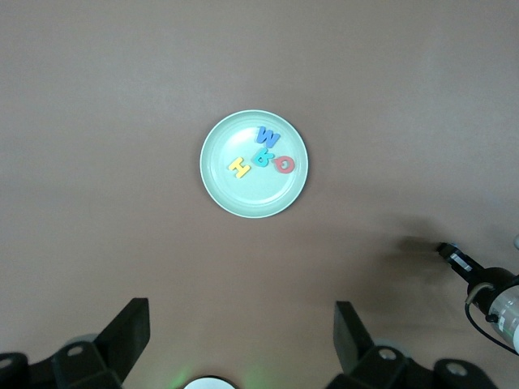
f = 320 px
Could you tell me the width of the mint green plate at 263,192? Answer in centimeters. Roughly is fine. Return JSON. Answer: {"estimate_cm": 20}
The mint green plate at 263,192 is how far from the camera? Answer in centimeters. Roughly is fine. Return JSON. Answer: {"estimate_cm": 61}
